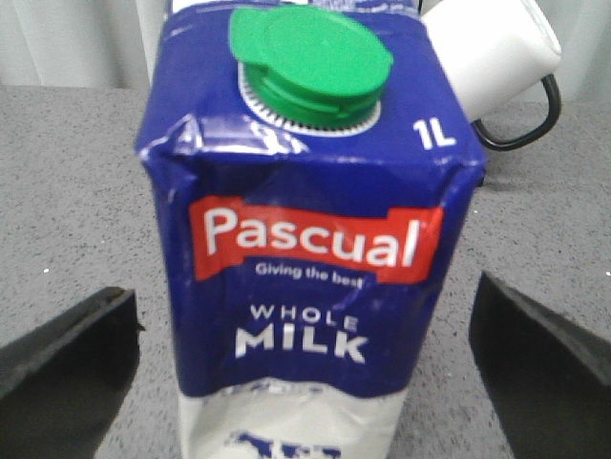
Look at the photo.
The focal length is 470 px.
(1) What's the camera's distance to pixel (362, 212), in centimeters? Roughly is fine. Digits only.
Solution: 10
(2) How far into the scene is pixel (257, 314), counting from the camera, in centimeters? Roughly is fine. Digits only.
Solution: 12
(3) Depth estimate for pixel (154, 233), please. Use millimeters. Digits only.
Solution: 346
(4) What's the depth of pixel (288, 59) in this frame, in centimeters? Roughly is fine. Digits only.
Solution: 10
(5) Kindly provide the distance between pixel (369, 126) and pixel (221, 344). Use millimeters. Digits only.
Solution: 68
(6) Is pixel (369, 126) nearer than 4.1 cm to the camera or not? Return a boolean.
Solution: False
